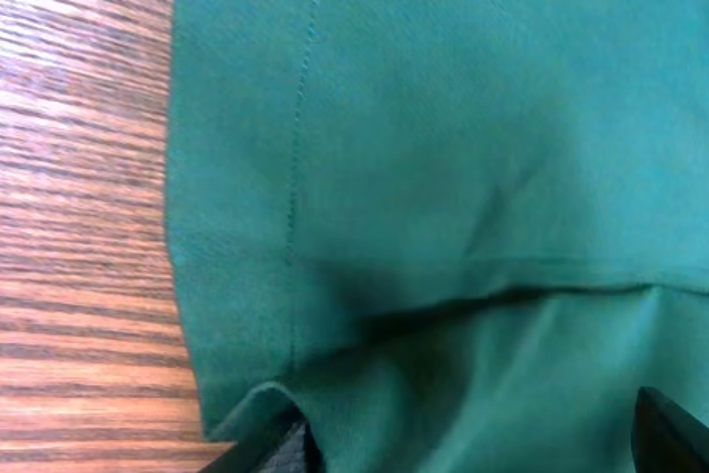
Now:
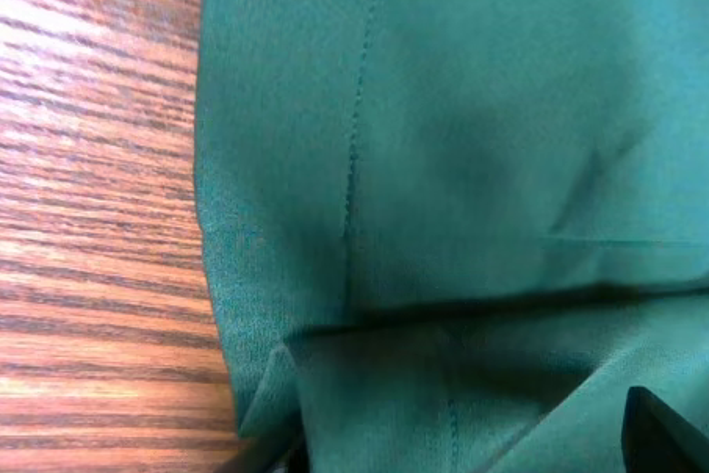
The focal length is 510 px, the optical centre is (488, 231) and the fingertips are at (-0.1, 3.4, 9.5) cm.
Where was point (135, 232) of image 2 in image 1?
[116, 270]
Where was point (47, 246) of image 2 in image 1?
[43, 284]
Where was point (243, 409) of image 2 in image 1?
[214, 420]
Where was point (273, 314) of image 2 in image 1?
[232, 332]
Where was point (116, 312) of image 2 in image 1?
[100, 338]
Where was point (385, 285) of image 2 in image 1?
[324, 305]
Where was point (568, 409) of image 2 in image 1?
[500, 410]
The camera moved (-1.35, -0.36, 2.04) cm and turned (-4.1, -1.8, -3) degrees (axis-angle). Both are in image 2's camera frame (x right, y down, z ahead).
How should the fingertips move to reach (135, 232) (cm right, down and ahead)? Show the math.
Match in image 1: (116, 270)
Lens distortion: small
With the camera's turn undone = (116, 270) rotated by (4.1, 1.8, 3) degrees = (140, 214)
Shift in y = 214 - 232 = -18 px
Pixels from centre = 214 - 231 = -17 px
Depth = (focal length · move down - pixels from centre · move ahead) / shift = (510 · (-0.36) - (-17) · 2.04) / (-18) = (-183.6 - (-34.68)) / (-18) = -148.92 / (-18) = 8.3 cm
Right of the camera = (x - centre x) · depth / focal length = (135 - 488) · 8.3 / 510 = -5.7 cm
Down from the camera = (y - centre y) · depth / focal length = (232 - 231) · 8.3 / 510 = 0.0 cm
Offset = (right, down, depth) - fingertips = (-5.7, 0.0, 8.3) - (-0.1, 3.4, 9.5) = (-5.6, -3.4, -1.2) cm
Between the fingers? no
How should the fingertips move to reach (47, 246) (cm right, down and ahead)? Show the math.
Match in image 1: (43, 284)
Lens distortion: small, but the parallax is too slight for a reliable depth
Depth ≈ 7.6 cm
Right of the camera = (x - centre x) · depth / focal length = (47 - 488) · 7.6 / 510 = -6.6 cm
Down from the camera = (y - centre y) · depth / focal length = (246 - 231) · 7.6 / 510 = 0.2 cm
Offset = (right, down, depth) - fingertips = (-6.6, 0.2, 7.6) - (-0.1, 3.4, 9.5) = (-6.5, -3.2, -1.9) cm
Between the fingers? no
